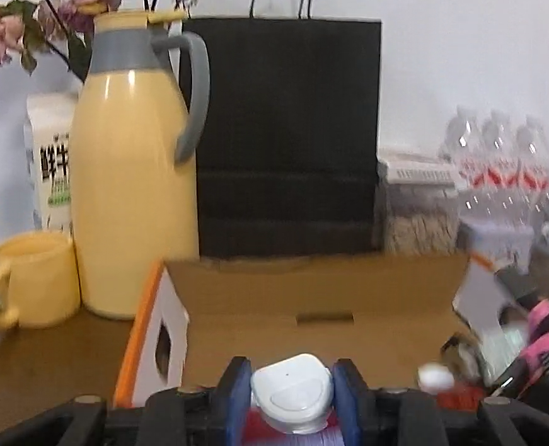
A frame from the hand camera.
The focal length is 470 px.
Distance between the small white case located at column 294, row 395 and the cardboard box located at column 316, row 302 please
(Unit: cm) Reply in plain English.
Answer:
The distance separating the small white case located at column 294, row 395 and the cardboard box located at column 316, row 302 is roughly 33.9 cm.
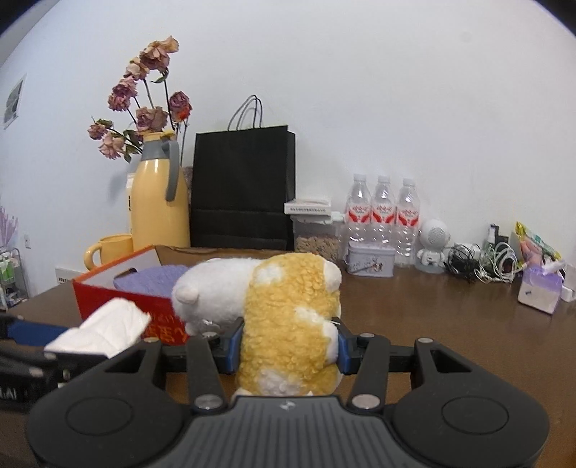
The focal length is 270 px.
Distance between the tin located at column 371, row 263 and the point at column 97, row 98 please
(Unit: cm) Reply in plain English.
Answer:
The distance separating the tin located at column 371, row 263 and the point at column 97, row 98 is roughly 119.0 cm.
